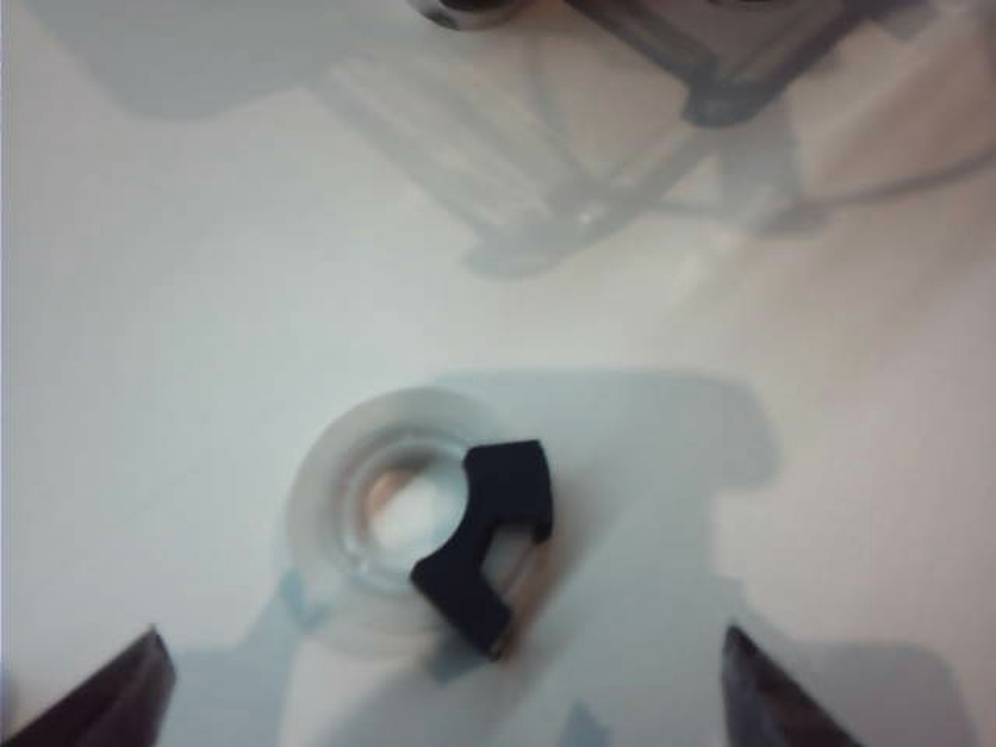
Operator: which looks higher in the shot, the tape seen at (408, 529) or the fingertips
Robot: The tape seen at (408, 529).
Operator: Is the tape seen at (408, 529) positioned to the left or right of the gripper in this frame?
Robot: Left.
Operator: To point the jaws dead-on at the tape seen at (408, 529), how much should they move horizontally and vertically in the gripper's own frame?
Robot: Left by 1.3cm; down by 2.3cm.
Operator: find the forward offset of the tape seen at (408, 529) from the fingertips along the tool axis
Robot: 5.1cm.
